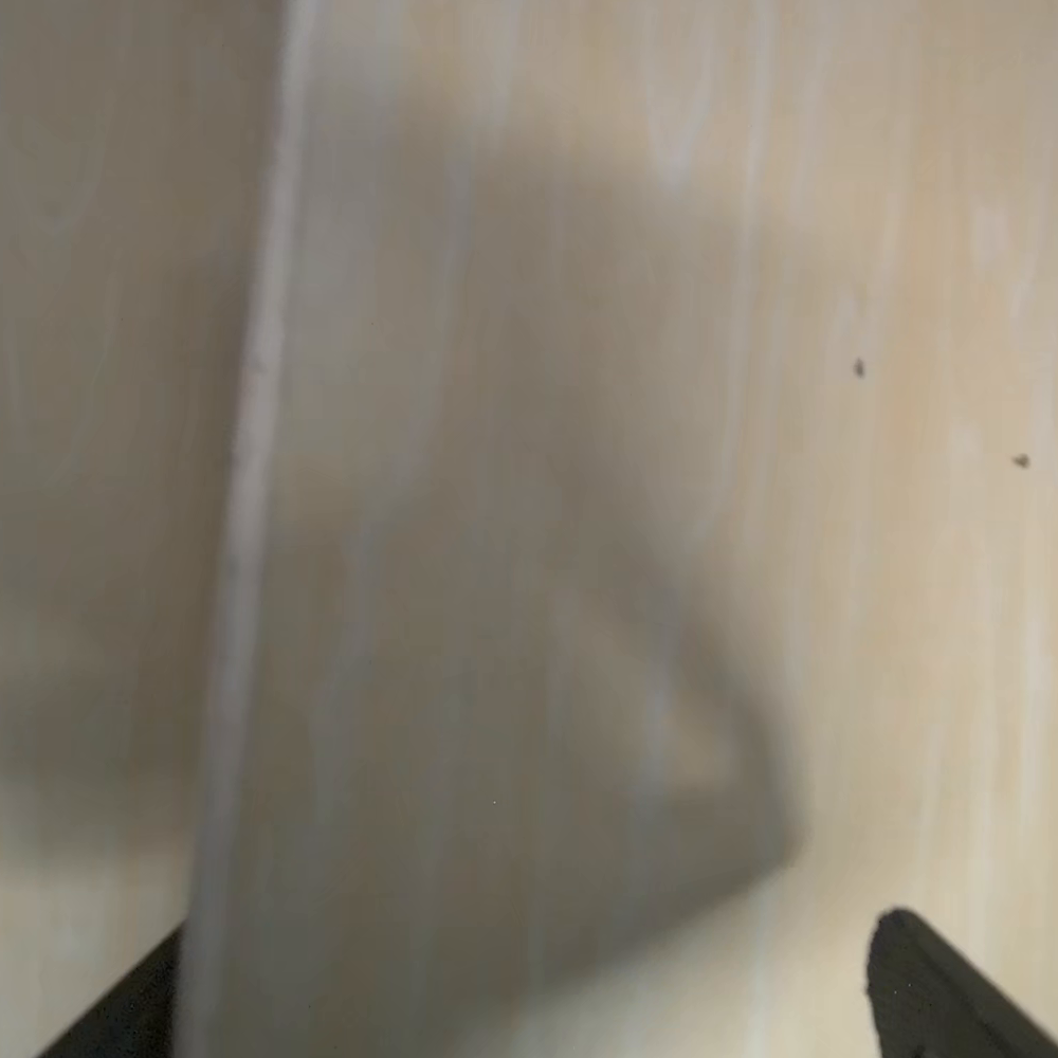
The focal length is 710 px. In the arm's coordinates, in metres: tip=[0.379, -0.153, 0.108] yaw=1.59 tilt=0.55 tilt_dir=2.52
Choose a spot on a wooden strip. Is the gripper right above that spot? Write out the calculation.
Wooden strip: pixel (111, 23)
Going straight down, the gripper lands at: (544, 948)
Gap right in the image ≈ -0.059 m
Gap up in the image ≈ 0.134 m
Image right, in the arm's axes = (cos(yaw), sin(yaw)) = (cos(1.59), sin(1.59)) = (-0.019, 1.000)
Image up, in the arm's axes = (-sin(yaw), cos(yaw)) = (-1.000, -0.019)
Move = gap right × image right + gap up × image up = -0.059 × (-0.019, 1.000) + 0.134 × (-1.000, -0.019) = (-0.133, -0.062) m
Goal = tip + move = (0.379, -0.153) + (-0.133, -0.062) = (0.246, -0.215) m
Length of the move = √((-0.133)² + (-0.062)²) = 0.147 m
Lined up (within 0.02 m)? 0.147 ≥ 0.02, so no
